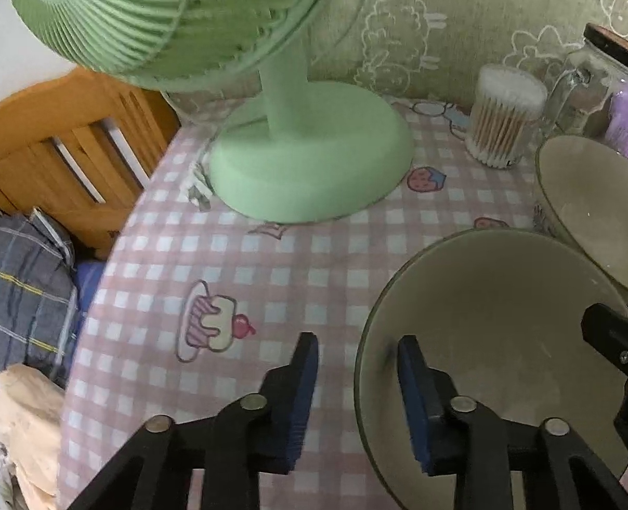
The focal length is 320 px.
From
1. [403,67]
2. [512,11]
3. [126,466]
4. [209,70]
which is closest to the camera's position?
[126,466]

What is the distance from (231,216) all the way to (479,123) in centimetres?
20.3

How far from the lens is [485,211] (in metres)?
0.203

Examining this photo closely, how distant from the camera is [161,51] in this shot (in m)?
0.094

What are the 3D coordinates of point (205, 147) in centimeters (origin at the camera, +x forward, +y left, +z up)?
(27.6, 10.4, 9.9)

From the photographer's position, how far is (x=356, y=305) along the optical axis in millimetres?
180

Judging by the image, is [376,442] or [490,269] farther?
[490,269]

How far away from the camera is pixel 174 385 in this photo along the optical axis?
0.544 feet

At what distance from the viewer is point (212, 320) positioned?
18.6 centimetres

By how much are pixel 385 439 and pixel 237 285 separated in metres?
0.134

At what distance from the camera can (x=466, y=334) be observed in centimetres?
12.3

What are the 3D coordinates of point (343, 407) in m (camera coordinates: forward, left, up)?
(0.151, -0.014, -0.079)

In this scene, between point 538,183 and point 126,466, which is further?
point 538,183

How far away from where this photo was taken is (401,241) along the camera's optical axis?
198 millimetres

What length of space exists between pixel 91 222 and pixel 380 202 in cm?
64.5

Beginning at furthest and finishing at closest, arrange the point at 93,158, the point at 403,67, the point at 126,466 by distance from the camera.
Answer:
the point at 93,158 > the point at 403,67 > the point at 126,466

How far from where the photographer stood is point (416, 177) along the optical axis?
8.93 inches

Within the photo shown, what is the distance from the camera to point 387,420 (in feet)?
0.315

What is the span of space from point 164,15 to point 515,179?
257mm

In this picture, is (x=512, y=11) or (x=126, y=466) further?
(x=512, y=11)

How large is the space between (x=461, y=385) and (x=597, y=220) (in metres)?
0.153

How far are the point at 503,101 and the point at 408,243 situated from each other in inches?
4.96

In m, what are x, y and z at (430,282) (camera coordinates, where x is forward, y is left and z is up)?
(0.117, -0.045, -0.011)
